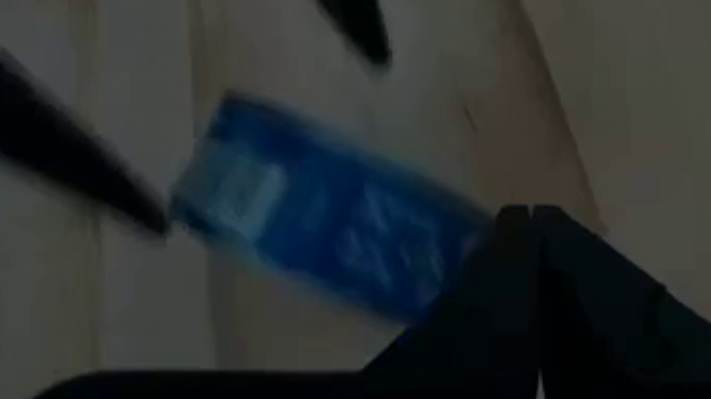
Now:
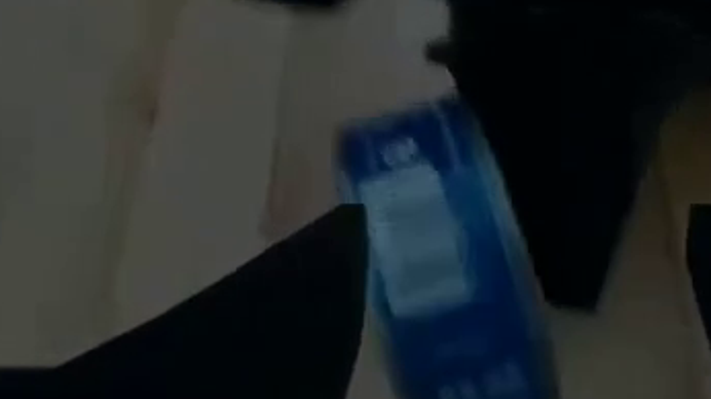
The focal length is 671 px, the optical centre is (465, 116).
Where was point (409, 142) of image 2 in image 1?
moved
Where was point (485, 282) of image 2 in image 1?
moved
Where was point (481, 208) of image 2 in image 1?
moved
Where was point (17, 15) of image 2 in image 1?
out of view
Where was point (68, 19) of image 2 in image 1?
hidden
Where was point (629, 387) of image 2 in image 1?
hidden
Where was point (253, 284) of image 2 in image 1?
on the gripper
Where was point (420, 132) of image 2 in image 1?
moved
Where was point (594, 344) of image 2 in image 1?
hidden
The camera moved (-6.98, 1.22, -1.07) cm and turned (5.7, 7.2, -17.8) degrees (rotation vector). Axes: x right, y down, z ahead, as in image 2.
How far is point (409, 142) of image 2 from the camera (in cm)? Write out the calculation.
Match in image 1: it moved, so can't triangulate
Depth: about 15.4 cm
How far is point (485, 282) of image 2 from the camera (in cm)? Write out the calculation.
Match in image 1: it moved, so can't triangulate
Depth: about 14.0 cm
